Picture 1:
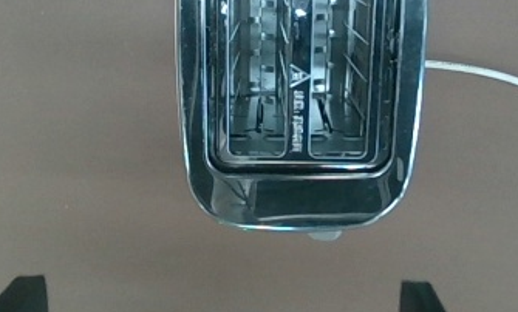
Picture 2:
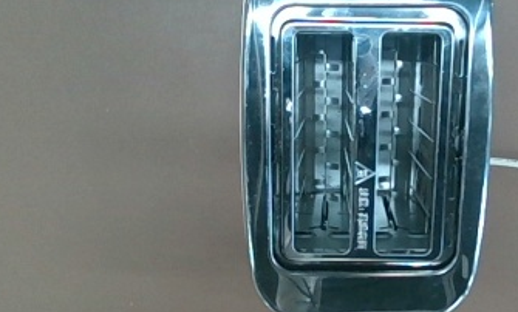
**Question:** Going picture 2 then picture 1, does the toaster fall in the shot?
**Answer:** no

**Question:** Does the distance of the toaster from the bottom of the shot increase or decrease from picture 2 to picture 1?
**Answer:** increase

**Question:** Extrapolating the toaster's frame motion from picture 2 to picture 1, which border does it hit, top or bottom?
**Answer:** top

